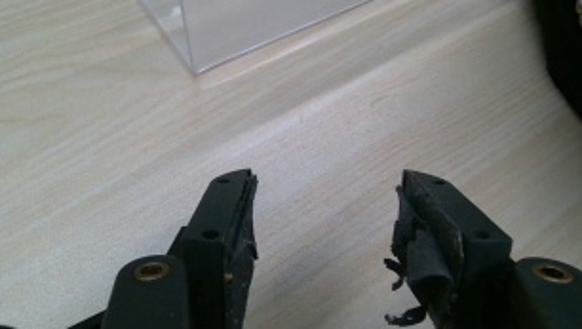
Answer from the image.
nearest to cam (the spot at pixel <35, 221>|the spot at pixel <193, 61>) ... the spot at pixel <35, 221>
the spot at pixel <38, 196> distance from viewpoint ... 0.14 m
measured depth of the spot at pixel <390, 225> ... 0.14 m
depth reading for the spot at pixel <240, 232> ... 0.09 m
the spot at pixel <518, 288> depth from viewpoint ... 0.07 m
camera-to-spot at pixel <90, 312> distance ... 0.12 m
